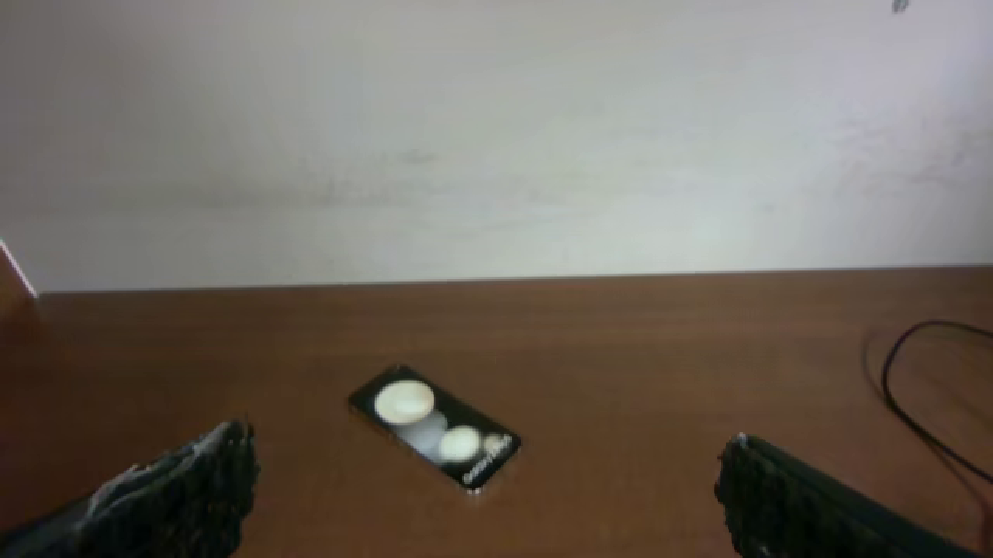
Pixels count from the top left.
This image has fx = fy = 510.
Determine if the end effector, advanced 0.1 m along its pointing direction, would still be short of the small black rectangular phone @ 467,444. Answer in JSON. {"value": true}
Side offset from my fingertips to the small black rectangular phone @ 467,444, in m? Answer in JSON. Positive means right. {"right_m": -0.026}
